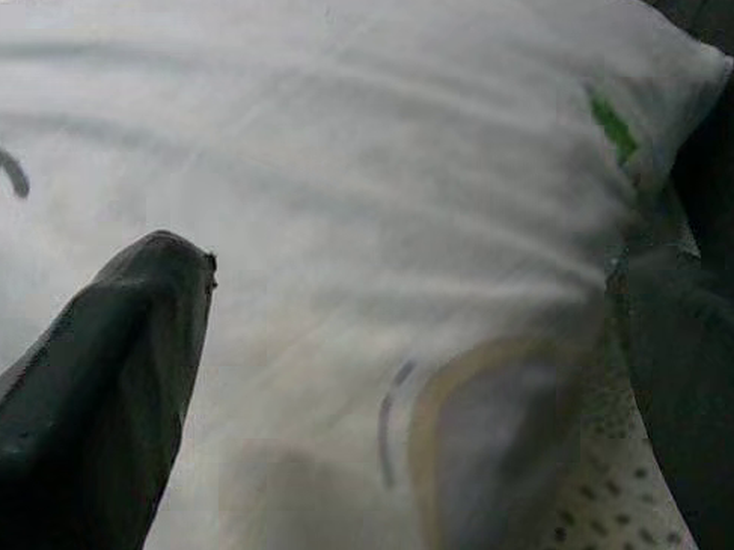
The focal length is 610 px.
Point (584, 6) has a depth from the camera of 0.369 m.
Of the pillow located at (332, 155) and point (443, 498), the lower depth value goes to point (443, 498).
Of point (639, 208) and point (727, 195), the lower depth value goes to point (639, 208).
